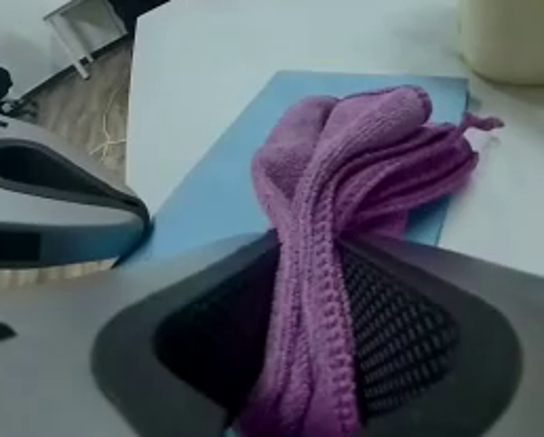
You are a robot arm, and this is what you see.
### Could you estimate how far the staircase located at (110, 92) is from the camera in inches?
not in the image

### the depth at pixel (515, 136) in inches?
5.4

